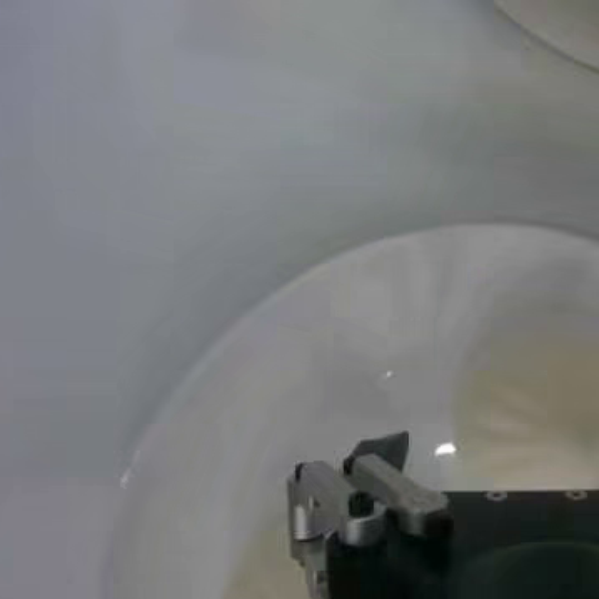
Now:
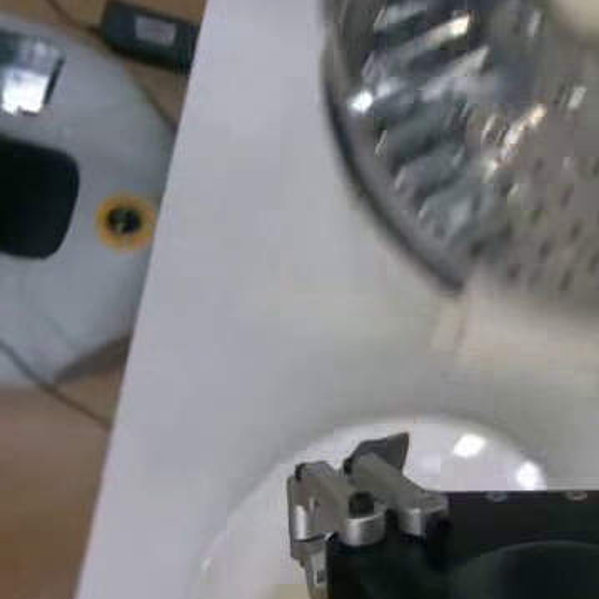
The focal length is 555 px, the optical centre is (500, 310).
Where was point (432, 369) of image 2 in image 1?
[533, 152]
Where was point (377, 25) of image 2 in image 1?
out of view
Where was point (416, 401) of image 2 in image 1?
[506, 206]
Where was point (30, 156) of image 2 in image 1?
out of view
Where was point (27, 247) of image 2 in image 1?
out of view
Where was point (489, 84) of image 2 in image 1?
out of view
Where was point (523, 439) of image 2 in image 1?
out of view
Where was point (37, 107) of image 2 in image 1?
out of view
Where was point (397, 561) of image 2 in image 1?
on the gripper
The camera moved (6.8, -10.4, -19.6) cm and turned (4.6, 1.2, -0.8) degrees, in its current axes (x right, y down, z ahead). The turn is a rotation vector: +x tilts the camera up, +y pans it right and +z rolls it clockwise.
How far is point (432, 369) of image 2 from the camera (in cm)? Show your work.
In image 1: (533, 152)
Lens distortion: small
With the camera's turn undone = (533, 152) rotated by (-4.6, -1.2, 0.8) degrees = (523, 200)
Parallax in y = 200 − 369 = -169 px
Pixels from centre = 200 − 310 = -110 px
Depth = (focal length × move down − pixels from centre × move ahead) ÷ parallax = (555 × (-10.4) − (-110) × (-19.6)) ÷ (-169) = (-5772 − 2156) ÷ (-169) = -7928 ÷ (-169) = 46.9 cm
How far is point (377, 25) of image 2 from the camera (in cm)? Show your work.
In image 1: out of view, so can't triangulate
Estimated depth ≈ 32.2 cm
